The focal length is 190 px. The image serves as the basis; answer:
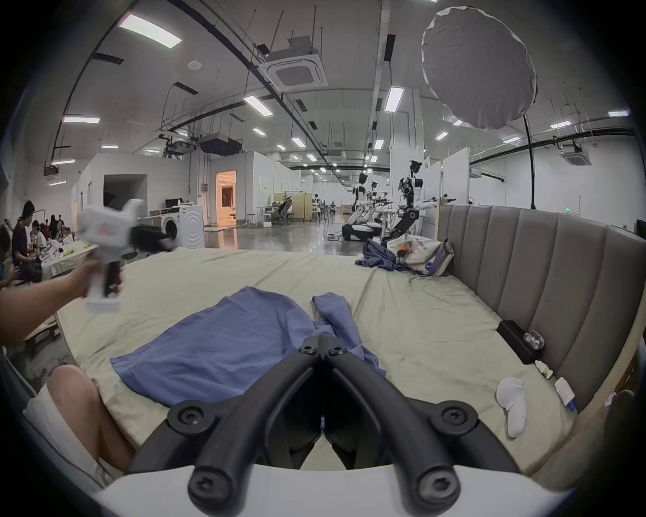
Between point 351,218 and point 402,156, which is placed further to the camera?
point 402,156

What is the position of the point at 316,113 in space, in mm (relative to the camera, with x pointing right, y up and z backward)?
(-261, 5773, -6224)

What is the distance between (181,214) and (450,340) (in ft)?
11.273

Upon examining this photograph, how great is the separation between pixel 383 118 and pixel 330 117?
85.33 inches

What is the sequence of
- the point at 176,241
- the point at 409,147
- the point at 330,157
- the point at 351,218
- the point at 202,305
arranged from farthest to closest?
the point at 330,157 → the point at 409,147 → the point at 351,218 → the point at 176,241 → the point at 202,305

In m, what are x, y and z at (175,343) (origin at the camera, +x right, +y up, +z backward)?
(-0.340, -0.196, -0.328)

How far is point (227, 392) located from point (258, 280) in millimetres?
526

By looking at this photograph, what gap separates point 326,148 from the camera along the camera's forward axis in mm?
7816

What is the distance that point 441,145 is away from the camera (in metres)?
5.984

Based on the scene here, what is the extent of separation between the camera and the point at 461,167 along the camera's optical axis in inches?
82.93

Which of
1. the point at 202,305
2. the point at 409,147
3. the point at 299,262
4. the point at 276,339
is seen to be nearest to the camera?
the point at 276,339

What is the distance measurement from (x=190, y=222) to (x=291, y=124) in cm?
611.7

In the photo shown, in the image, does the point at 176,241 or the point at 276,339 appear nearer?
the point at 276,339

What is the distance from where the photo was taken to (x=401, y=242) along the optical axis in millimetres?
989

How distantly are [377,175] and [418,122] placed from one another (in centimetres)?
298.0

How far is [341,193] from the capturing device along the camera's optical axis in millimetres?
7666

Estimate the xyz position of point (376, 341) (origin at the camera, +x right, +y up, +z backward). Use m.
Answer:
(0.122, -0.190, -0.404)

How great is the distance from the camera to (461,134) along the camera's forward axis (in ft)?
17.466

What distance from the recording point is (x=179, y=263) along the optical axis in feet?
3.004

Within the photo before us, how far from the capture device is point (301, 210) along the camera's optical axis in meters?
7.778

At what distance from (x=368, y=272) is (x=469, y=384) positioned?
64.7cm

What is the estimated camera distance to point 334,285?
714 mm

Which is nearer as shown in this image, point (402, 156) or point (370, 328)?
point (370, 328)
